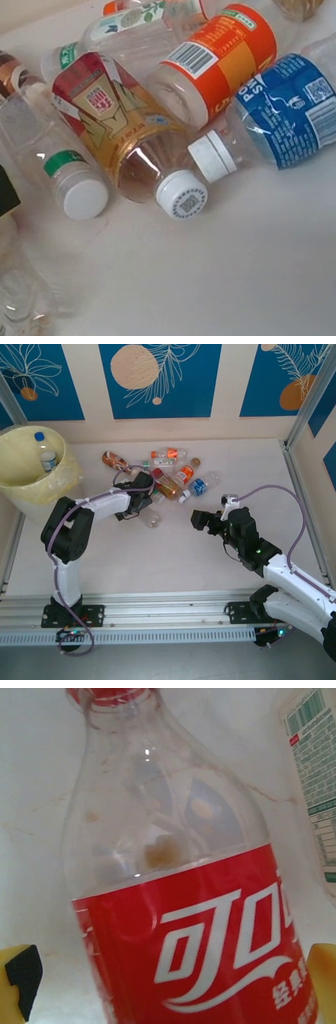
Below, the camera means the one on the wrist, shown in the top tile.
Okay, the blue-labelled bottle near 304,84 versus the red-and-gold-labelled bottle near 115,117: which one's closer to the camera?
The blue-labelled bottle.
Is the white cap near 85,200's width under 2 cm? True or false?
False.
